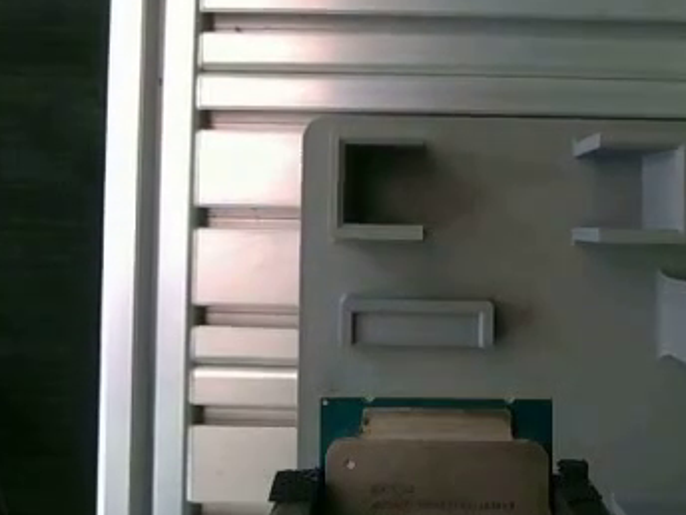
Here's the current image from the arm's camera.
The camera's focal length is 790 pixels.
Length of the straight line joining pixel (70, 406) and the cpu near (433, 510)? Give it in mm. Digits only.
1149
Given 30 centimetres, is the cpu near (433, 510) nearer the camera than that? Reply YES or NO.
YES.
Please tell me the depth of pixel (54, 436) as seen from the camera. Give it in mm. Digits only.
1213
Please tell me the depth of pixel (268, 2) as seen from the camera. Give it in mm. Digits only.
320
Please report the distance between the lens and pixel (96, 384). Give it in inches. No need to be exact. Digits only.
48
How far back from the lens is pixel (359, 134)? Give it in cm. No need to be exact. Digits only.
28
